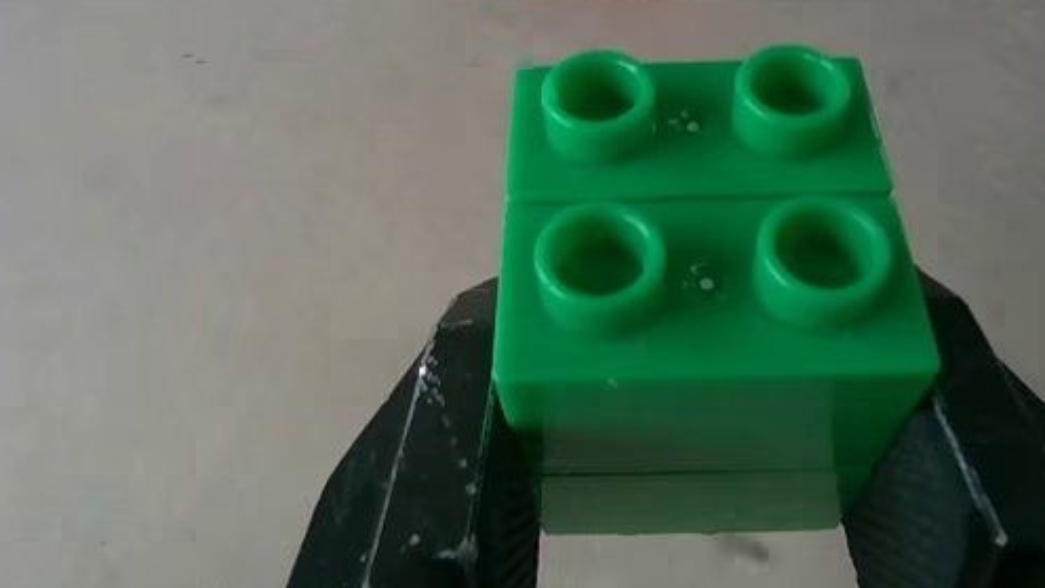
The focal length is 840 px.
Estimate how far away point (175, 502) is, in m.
0.128
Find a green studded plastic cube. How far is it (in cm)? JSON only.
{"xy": [711, 302], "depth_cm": 6.6}
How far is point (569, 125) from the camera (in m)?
0.073
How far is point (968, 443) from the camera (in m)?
0.062
